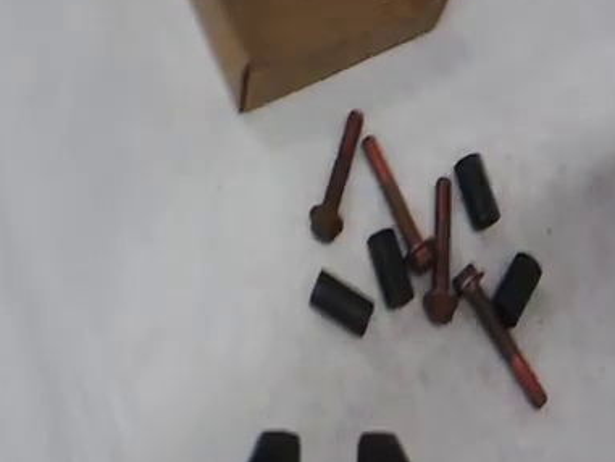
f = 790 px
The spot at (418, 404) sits 38 cm from the camera.
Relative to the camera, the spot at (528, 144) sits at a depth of 45 cm.
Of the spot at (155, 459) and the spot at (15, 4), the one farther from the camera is the spot at (15, 4).
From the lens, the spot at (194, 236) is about 40 cm away.
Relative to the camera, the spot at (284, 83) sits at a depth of 43 cm.
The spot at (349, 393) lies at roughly 38 cm from the camera.
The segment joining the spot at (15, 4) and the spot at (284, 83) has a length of 15 cm.
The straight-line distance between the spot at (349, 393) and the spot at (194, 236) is 11 cm.
